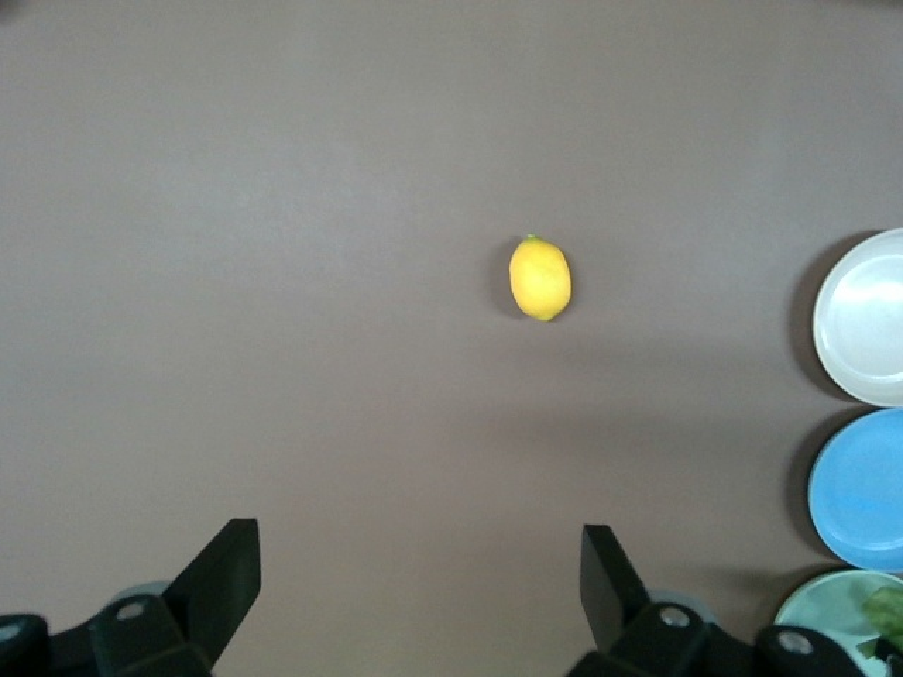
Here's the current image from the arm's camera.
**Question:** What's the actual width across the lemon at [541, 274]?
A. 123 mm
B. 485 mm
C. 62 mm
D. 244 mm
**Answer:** C.

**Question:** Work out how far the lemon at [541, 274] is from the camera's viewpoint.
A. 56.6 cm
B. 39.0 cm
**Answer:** A.

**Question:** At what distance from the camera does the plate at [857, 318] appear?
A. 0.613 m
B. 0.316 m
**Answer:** A.

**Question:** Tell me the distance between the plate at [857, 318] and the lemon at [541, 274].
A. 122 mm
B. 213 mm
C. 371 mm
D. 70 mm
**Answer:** C.

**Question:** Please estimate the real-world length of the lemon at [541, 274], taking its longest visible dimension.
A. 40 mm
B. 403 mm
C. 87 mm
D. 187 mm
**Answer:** C.

